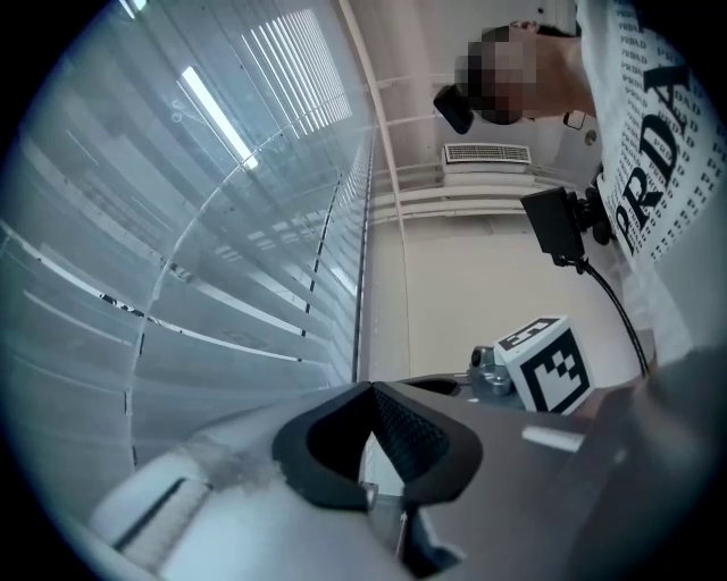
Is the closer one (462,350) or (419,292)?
(462,350)

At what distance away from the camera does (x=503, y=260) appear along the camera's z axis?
5.172ft

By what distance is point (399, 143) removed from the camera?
154.8cm

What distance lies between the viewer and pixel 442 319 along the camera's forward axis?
1504 millimetres

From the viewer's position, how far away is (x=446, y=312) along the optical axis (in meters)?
1.52

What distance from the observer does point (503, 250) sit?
1624mm

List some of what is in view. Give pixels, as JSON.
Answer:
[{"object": "shirt", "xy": [652, 136]}]

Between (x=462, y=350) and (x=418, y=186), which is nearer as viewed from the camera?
(x=462, y=350)

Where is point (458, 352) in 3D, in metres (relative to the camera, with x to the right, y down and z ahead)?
(0.819, 0.539, 1.354)

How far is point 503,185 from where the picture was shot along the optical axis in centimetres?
133.7

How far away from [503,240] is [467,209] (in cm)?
62.1

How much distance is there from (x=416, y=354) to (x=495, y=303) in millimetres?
929

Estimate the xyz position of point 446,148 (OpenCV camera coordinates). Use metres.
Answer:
(0.764, -1.342, 1.233)

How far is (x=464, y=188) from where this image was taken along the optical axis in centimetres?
141.7

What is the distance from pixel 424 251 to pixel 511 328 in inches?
47.31

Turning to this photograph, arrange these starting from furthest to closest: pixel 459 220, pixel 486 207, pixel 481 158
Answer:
1. pixel 459 220
2. pixel 486 207
3. pixel 481 158

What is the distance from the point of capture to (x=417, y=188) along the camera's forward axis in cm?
183.0

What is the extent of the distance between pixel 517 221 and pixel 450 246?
1.11 m
